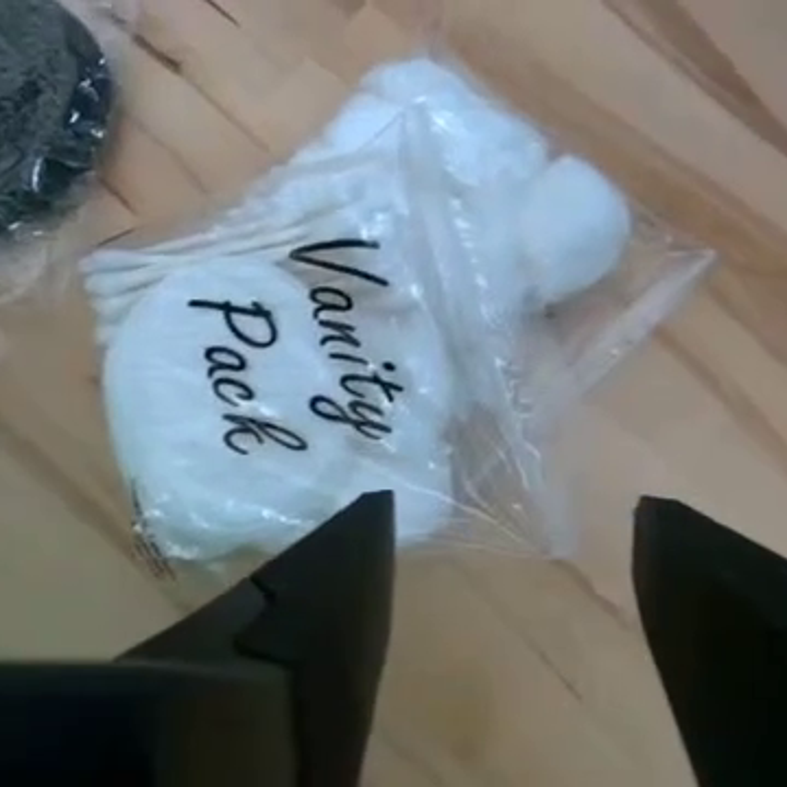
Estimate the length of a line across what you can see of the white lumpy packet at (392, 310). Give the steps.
Real span: about 14.6 cm
Edges: (97, 324), (680, 298)
Apparent span = sqrt((680 - 97)^2 + (324 - 298)^2) = 584 px
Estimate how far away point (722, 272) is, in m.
0.193
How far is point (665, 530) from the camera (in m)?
0.091
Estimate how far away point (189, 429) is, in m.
0.150
